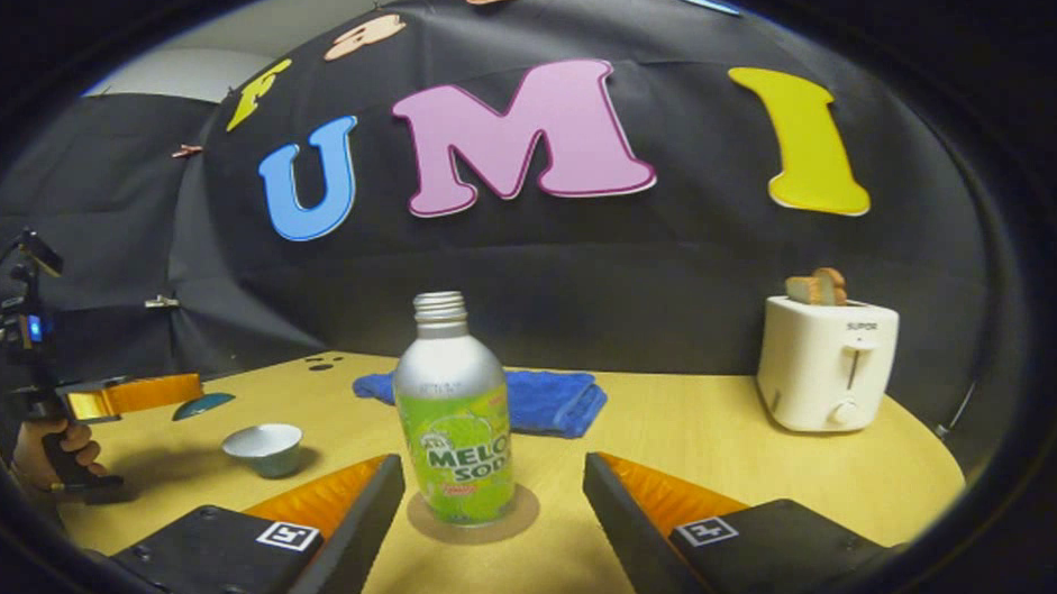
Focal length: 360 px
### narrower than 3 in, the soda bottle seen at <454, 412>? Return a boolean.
true

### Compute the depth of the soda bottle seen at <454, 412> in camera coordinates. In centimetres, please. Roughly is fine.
18

